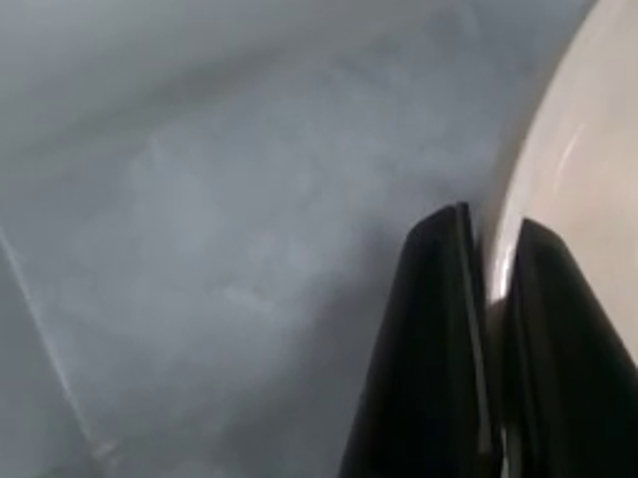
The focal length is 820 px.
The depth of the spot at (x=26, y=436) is 67.4 cm.
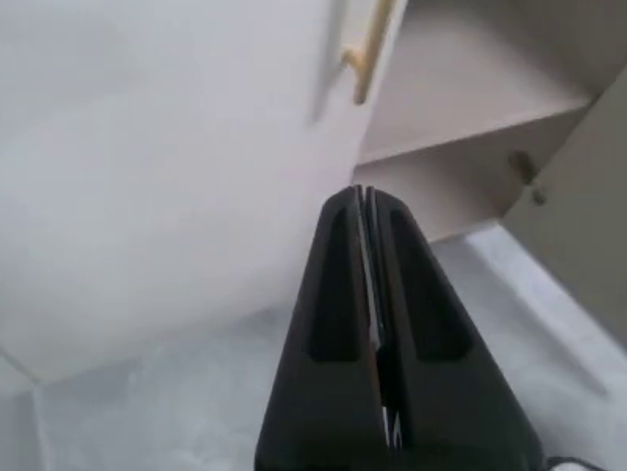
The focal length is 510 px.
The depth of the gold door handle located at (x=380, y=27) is 31.8 cm.
